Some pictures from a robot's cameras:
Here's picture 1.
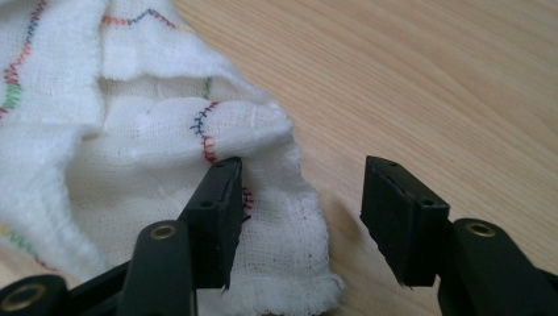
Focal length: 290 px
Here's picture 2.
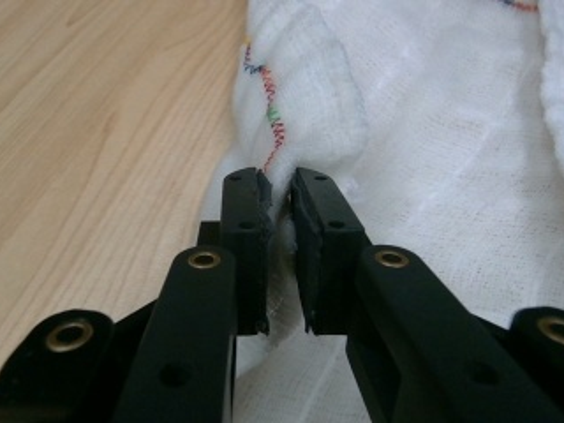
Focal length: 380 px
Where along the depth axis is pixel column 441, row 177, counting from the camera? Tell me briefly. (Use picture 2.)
6.0 in, roughly.
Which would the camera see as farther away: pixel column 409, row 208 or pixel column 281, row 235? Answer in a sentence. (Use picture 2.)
Pixel column 409, row 208 lies farther out.
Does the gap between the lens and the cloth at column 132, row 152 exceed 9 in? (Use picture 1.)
No
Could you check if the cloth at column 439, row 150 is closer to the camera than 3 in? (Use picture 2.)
No
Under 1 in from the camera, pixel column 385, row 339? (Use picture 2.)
No
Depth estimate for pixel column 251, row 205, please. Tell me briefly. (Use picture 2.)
3.4 in or so.
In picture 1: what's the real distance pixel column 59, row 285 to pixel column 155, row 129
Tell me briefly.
About 2.2 in apart.
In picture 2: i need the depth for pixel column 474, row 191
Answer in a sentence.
It's 5.9 in away.
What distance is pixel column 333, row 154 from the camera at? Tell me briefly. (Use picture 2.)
About 4.6 in.
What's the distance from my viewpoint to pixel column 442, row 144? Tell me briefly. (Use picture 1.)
Roughly 5.3 in from the viewpoint.
